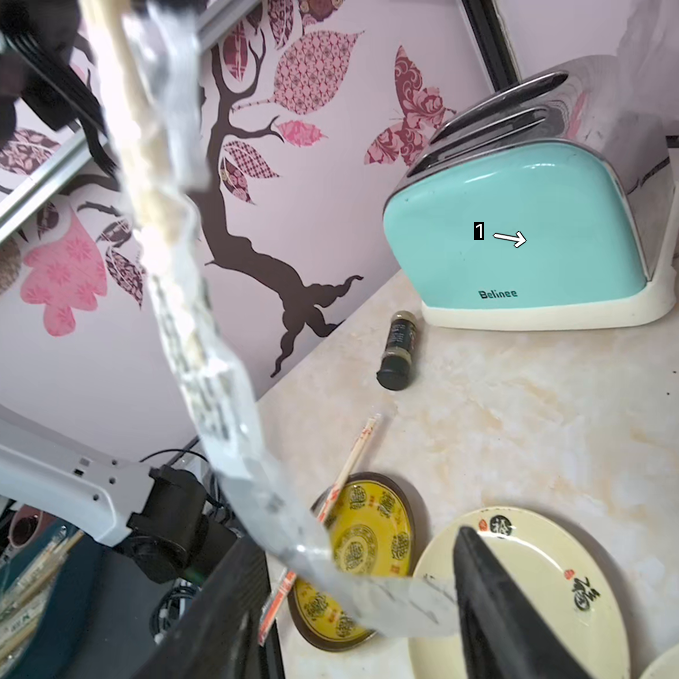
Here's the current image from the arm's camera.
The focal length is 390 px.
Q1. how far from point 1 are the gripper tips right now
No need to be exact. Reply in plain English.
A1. Around 335 mm, I'd say.

